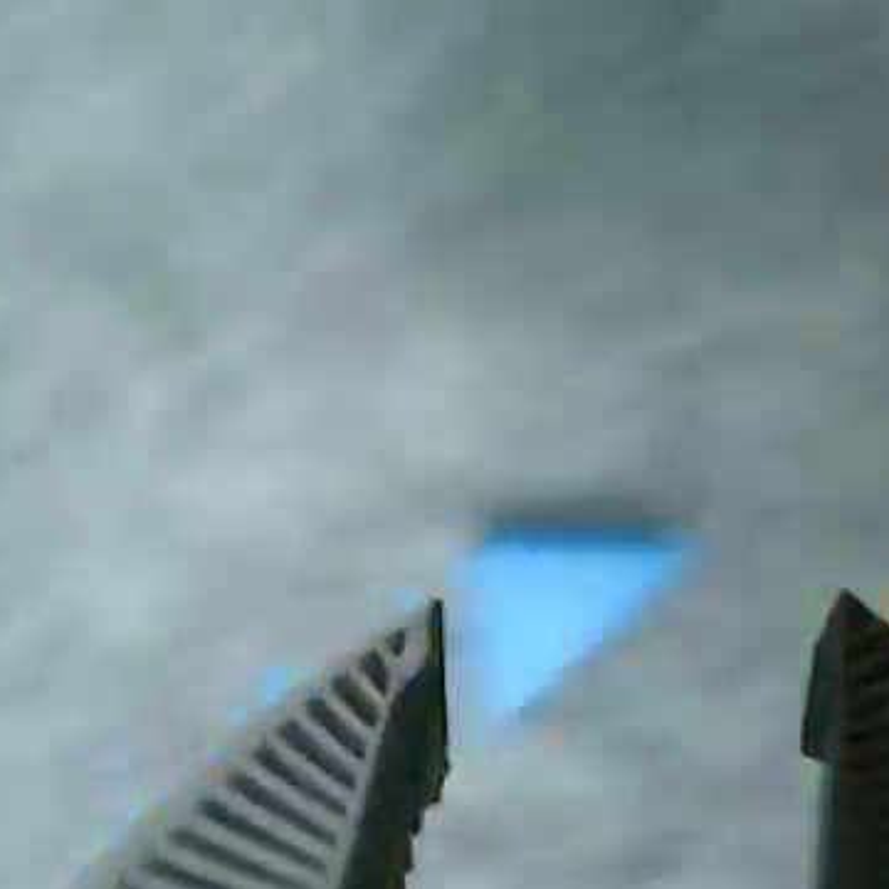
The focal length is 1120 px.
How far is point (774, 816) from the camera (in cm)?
18.7
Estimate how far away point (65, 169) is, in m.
0.153
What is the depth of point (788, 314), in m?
0.155
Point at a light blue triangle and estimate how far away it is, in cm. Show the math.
Pixel: (549, 593)
Edge pixels: (494, 533), (591, 648)
Size in the image = sqrt((591 - 494)^2 + (648 - 533)^2) = 150 px
Physical size ≈ 2.4 cm
Distance from the camera = focal length * physical size / size in the image = 1120 * 2.4 / 150 = 17.9 cm
